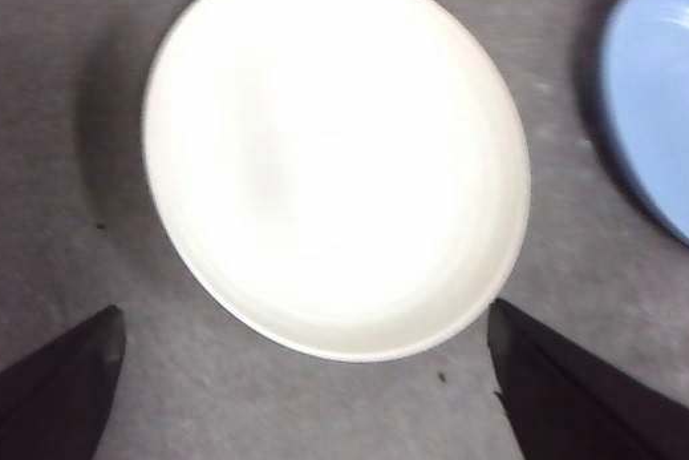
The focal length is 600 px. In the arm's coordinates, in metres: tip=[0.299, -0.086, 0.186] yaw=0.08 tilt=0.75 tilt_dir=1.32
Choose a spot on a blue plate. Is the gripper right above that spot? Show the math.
Blue plate: pixel (663, 44)
Spot straight below the gripper: (205, 358)
Gap right in the image ~ 0.303 m
Gap up in the image ~ 0.210 m
Image right, in the arm's axes = (cos(yaw), sin(yaw)) = (cos(0.08), sin(0.08)) = (0.997, 0.080)
Image up, in the arm's axes = (-sin(yaw), cos(yaw)) = (-0.080, 0.997)
Move = gap right * image right + gap up * image up = 0.303 * (0.997, 0.080) + 0.210 * (-0.080, 0.997) = (0.285, 0.234) m
New position = tip + move = (0.299, -0.086) + (0.285, 0.234) = (0.584, 0.148) m
Distance to move = sqrt(0.285**2 + 0.234**2) = 0.369 m
Lined up (within 0.02 m)? 0.369 >= 0.02, so no
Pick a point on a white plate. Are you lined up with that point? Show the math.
White plate: pixel (339, 161)
Spot straight below the gripper: (205, 358)
Gap right in the image ~ 0.065 m
Gap up in the image ~ 0.101 m
Image right, in the arm's axes = (cos(yaw), sin(yaw)) = (cos(0.08), sin(0.08)) = (0.997, 0.080)
Image up, in the arm's axes = (-sin(yaw), cos(yaw)) = (-0.080, 0.997)
Move = gap right * image right + gap up * image up = 0.065 * (0.997, 0.080) + 0.101 * (-0.080, 0.997) = (0.057, 0.106) m
New position = tip + move = (0.299, -0.086) + (0.057, 0.106) = (0.356, 0.020) m
Distance to move = sqrt(0.057**2 + 0.106**2) = 0.120 m
Lined up (within 0.02 m)? 0.120 >= 0.02, so no
